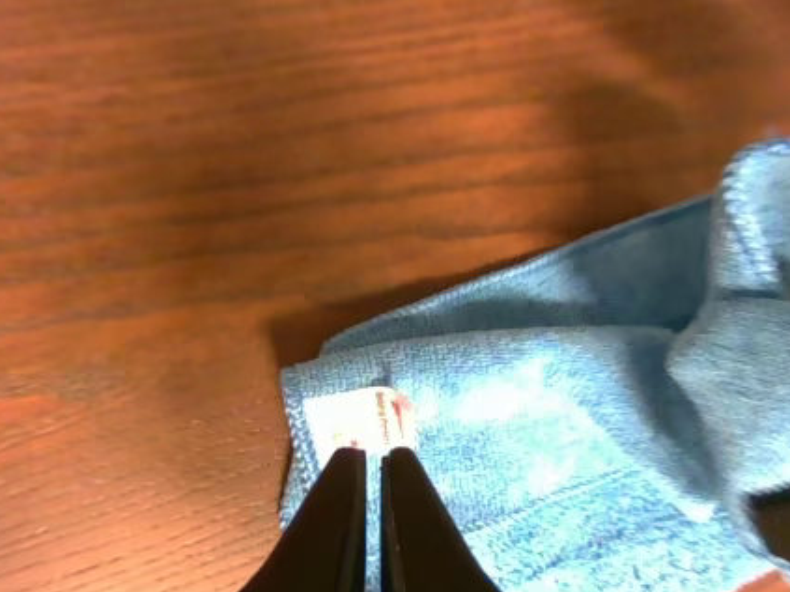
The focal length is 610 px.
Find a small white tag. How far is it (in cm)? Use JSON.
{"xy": [361, 419], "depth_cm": 17.9}
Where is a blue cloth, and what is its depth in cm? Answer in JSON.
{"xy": [635, 385], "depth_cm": 19.5}
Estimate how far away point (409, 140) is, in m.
0.215
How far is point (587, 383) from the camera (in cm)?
19.4
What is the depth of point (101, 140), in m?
0.192
